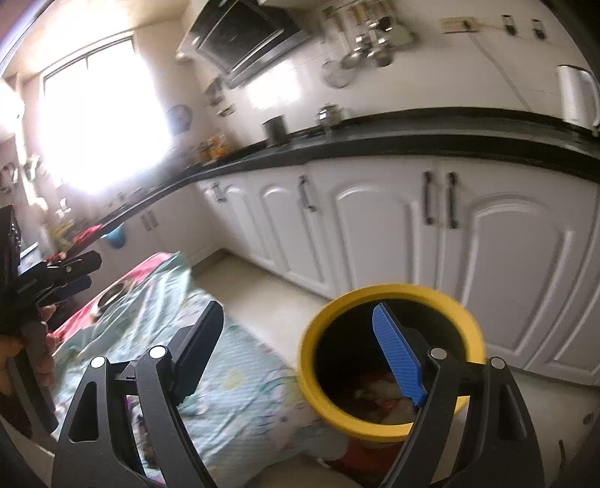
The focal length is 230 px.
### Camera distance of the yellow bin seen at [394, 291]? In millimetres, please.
about 376 millimeters

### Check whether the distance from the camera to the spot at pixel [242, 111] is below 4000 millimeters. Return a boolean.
true

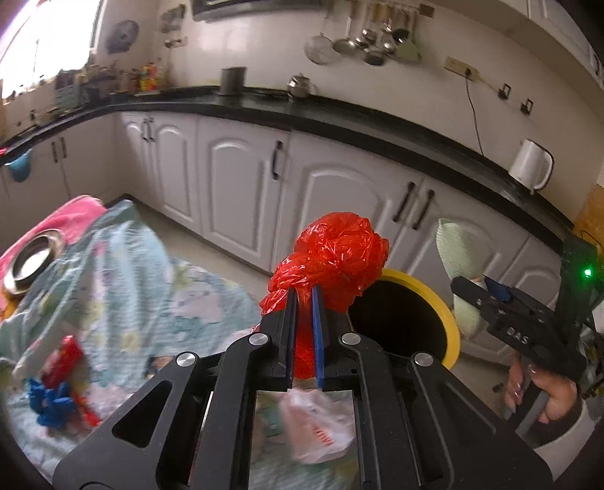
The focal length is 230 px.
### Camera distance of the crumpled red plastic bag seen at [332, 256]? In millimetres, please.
about 137 millimeters

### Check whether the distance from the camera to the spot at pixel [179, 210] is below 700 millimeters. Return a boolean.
false

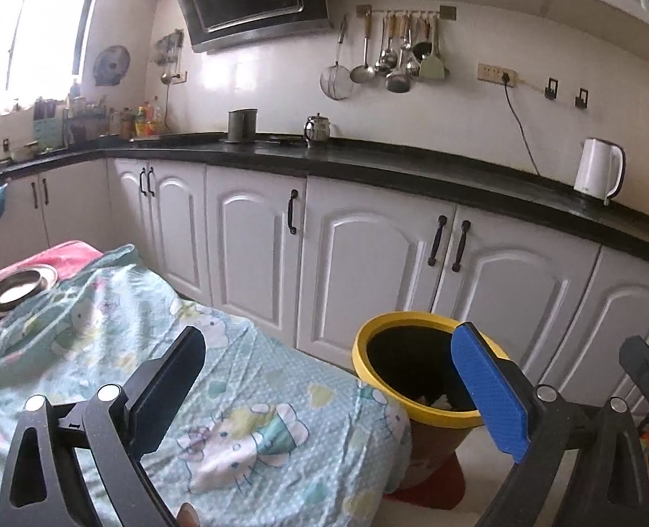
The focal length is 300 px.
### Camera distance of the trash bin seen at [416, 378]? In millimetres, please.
about 577 millimeters

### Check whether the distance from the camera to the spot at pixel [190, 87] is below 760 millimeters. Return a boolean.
false

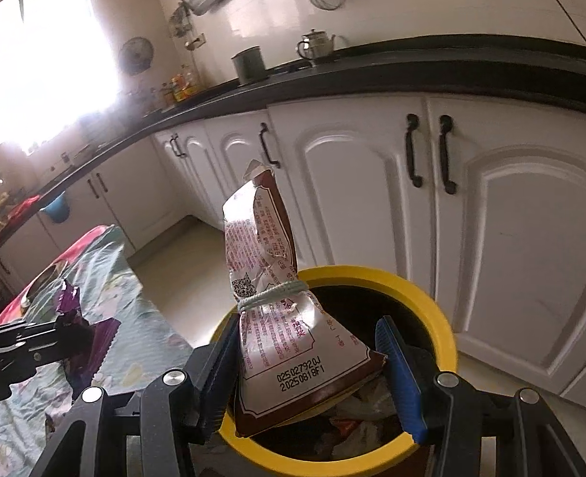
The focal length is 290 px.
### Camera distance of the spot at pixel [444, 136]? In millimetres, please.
about 354 millimeters

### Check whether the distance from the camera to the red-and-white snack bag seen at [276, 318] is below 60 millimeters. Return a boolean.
false

